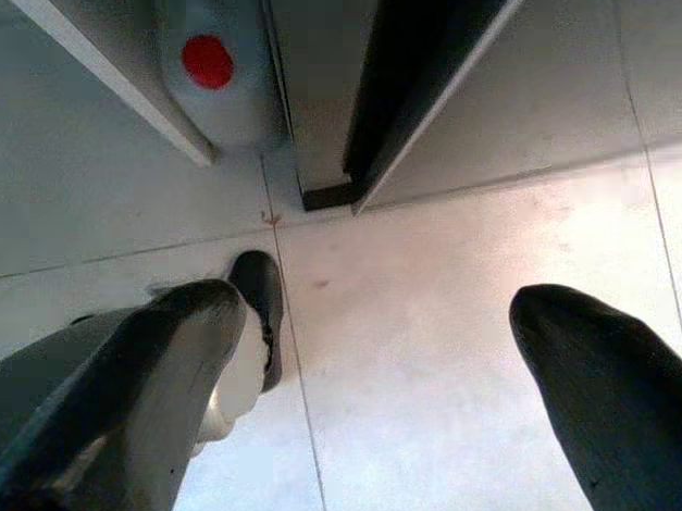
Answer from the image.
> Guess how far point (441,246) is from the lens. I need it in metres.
Somewhere near 0.635 m.
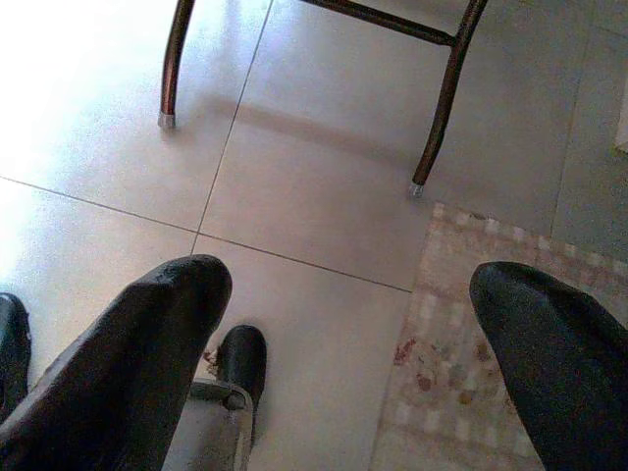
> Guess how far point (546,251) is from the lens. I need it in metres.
Somewhere near 0.678 m.
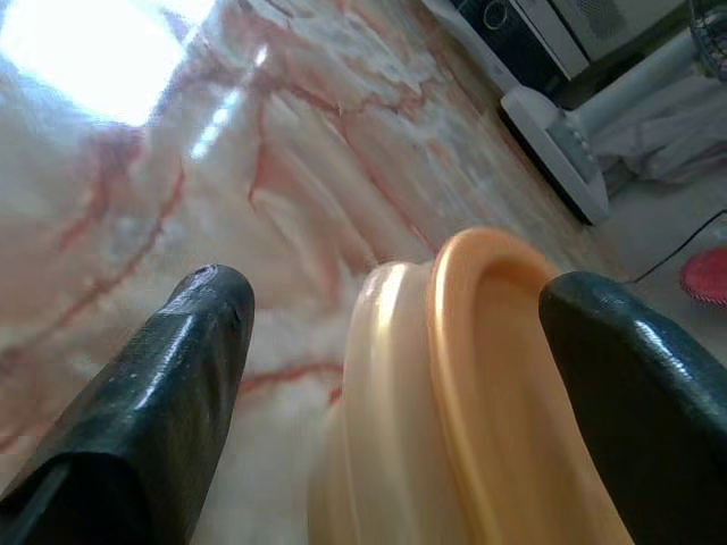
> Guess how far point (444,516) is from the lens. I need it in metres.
Somewhere near 0.079 m.
